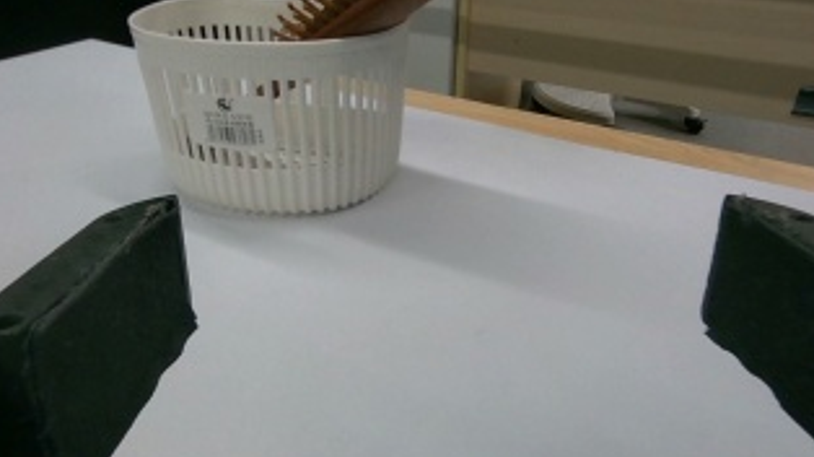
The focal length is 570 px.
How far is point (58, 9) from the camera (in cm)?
141.3
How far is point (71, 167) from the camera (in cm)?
37.2
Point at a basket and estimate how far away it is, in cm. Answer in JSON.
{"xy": [276, 110], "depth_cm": 28.5}
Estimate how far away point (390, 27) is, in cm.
30.0
